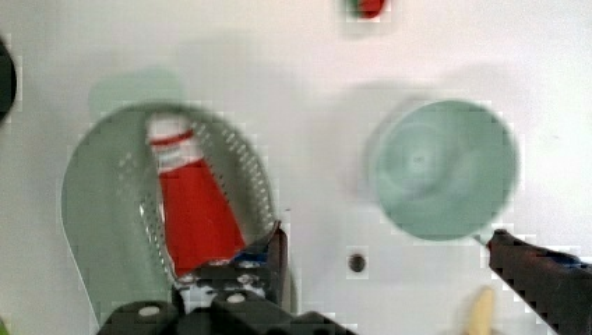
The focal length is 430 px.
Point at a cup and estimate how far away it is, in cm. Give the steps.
Location: (443, 168)
Endpoints: (387, 215), (506, 124)
Apparent size = sqrt((506 - 387)**2 + (215 - 124)**2) = 150 px
True size ~ 14.0 cm
Distance from the camera = focal length * true size / apparent size = 430 * 14.0 / 150 = 40.1 cm
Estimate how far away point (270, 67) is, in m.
0.448
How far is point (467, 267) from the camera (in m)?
0.426
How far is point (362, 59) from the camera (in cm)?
44.4
